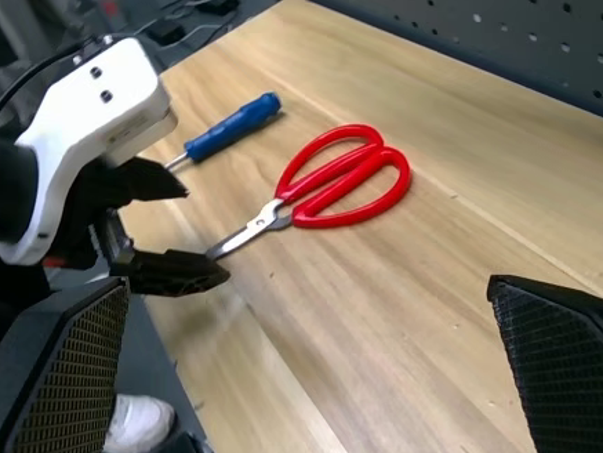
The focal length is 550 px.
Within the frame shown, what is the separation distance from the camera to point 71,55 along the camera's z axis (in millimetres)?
273

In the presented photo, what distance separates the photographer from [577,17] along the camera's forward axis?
31.7 centimetres

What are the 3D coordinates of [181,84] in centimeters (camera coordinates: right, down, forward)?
(-12.3, -14.5, 55.0)

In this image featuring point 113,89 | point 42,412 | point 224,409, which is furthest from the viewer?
point 224,409

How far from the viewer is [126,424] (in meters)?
0.997

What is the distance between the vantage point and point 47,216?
0.236 metres

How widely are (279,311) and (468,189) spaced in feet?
0.446

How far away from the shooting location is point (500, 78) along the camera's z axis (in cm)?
40.2

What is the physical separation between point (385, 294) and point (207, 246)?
13.0cm

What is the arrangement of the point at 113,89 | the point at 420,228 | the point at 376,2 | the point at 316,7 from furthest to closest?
the point at 316,7
the point at 376,2
the point at 420,228
the point at 113,89

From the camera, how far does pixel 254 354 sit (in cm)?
29.7

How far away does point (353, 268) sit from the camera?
319 millimetres

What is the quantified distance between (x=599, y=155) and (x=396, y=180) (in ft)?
0.377

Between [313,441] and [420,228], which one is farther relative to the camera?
[420,228]

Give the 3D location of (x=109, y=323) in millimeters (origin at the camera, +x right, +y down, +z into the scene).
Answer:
(-32, 16, 88)

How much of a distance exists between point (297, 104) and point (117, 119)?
0.810 ft

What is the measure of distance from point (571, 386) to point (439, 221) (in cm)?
25.1

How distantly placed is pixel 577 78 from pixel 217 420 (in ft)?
0.953

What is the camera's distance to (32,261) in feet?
0.816

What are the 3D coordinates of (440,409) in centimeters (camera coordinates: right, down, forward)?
(6.3, 8.4, 25.0)

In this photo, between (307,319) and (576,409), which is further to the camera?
(307,319)

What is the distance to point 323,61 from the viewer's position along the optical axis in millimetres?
497

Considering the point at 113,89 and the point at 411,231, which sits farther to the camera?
the point at 411,231
